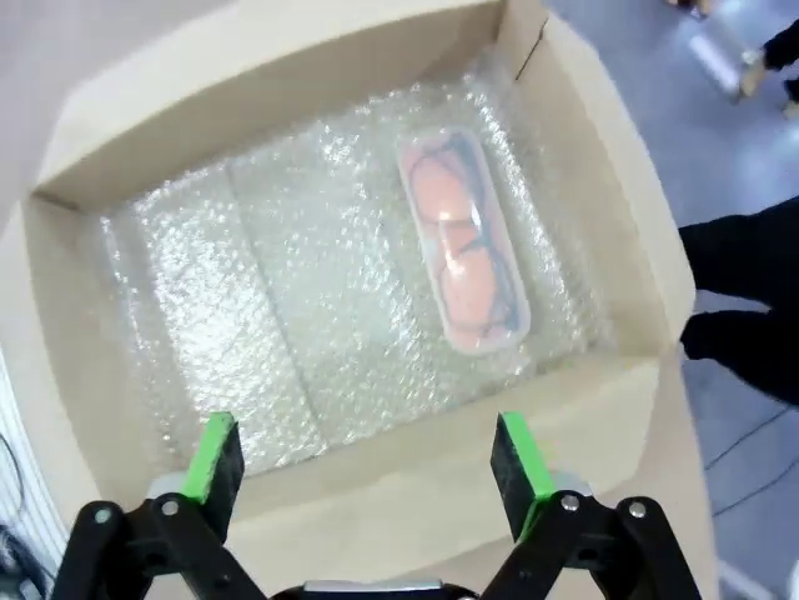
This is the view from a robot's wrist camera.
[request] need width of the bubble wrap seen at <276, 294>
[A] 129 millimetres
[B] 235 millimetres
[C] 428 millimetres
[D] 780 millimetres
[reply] [B] 235 millimetres
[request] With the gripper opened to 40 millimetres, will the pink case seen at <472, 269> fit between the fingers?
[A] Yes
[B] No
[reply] [B] No
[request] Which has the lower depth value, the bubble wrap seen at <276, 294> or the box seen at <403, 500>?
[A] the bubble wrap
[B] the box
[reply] [B] the box
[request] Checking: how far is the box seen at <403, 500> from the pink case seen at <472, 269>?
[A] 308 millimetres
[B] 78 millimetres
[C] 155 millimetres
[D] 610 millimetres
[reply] [C] 155 millimetres
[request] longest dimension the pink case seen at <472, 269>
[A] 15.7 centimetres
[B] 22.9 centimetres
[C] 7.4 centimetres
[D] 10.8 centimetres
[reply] [A] 15.7 centimetres
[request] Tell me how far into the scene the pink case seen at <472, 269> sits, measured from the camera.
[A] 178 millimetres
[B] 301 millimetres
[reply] [B] 301 millimetres
